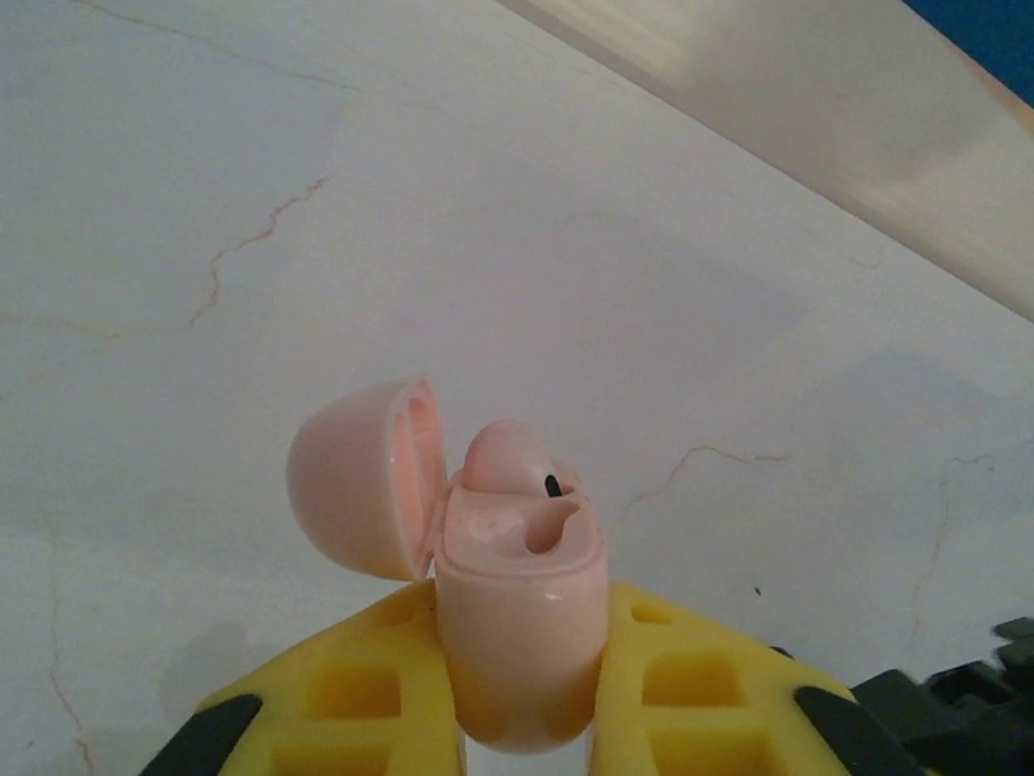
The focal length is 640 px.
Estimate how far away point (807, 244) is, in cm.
47.7
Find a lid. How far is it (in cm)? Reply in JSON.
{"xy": [367, 456], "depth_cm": 6.9}
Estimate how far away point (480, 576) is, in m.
0.066
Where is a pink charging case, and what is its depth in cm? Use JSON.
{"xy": [511, 537], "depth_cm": 7.7}
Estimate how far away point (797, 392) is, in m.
0.378
